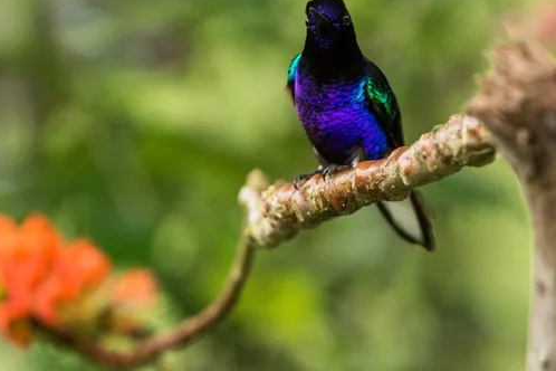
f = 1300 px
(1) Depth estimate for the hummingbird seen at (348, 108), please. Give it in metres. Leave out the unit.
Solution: 0.422
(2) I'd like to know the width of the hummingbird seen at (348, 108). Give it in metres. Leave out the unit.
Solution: 0.031
